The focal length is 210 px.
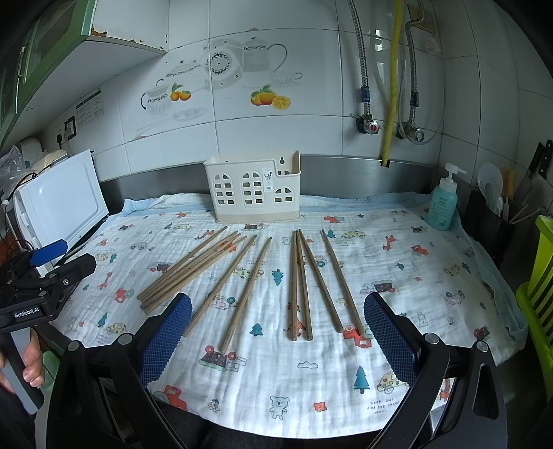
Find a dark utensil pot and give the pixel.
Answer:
[498, 221]

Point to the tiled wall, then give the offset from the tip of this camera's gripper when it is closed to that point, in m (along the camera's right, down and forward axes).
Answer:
(386, 103), offset (0.293, -0.385, 0.298)

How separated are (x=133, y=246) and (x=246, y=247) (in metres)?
0.276

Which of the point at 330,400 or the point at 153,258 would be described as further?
the point at 153,258

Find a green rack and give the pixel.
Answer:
(539,276)

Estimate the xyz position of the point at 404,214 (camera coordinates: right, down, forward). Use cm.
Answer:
(32.9, -5.3, 47.0)

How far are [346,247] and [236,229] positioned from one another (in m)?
0.230

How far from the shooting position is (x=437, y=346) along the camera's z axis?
0.178 ft

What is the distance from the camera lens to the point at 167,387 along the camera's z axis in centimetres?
17.4

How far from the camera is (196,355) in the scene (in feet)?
0.709

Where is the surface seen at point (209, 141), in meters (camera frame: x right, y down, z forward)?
(-0.181, -0.257, 0.522)

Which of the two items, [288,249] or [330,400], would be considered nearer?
[330,400]

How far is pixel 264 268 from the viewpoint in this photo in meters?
0.342

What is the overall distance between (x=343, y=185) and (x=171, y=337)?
0.548 m

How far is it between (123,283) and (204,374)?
247mm

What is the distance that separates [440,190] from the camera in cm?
38.2

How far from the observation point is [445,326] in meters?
0.209

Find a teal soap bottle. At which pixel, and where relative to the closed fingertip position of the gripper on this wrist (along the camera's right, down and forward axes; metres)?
(442,200), offset (0.385, -0.117, 0.248)

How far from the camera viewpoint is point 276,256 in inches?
14.41

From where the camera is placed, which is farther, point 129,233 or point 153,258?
point 129,233

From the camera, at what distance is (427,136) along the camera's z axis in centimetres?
45.3
